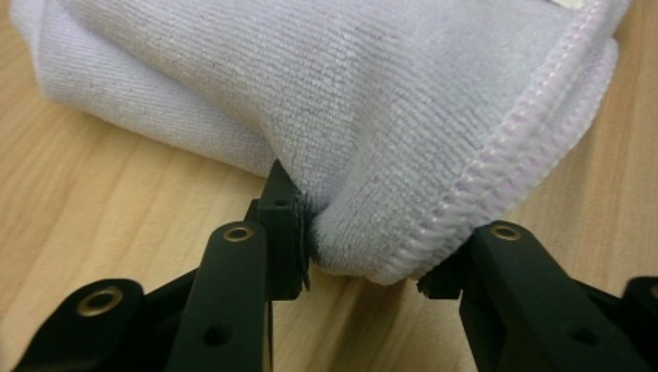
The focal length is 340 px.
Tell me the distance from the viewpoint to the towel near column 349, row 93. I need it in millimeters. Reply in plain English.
Around 77 millimetres.
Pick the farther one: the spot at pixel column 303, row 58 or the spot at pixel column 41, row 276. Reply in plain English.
The spot at pixel column 41, row 276, I'd say.
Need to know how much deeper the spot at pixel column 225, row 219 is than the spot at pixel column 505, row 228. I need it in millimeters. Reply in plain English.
The spot at pixel column 225, row 219 sits 41 millimetres further back.
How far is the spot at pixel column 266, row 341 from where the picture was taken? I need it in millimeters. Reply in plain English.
About 50 millimetres from the camera.
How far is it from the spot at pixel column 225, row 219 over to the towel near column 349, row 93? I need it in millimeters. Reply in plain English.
~64 millimetres
